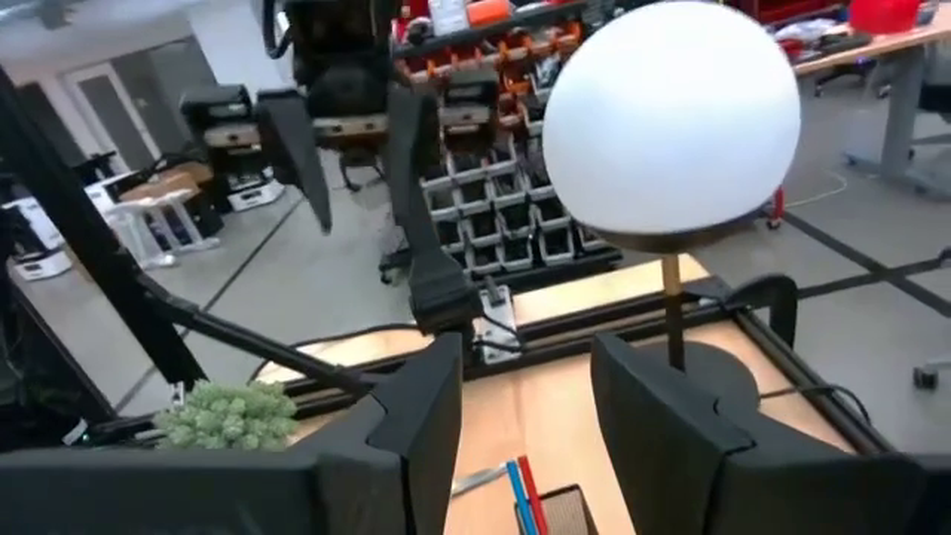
- Would the blue pen at (510, 465) be close enough for the gripper if its fingertips can move just 5 inches?
- No
- Is the red pencil at (537, 511) at a distance of at most 20 inches from the gripper's fingertips, in a straight line?
- Yes
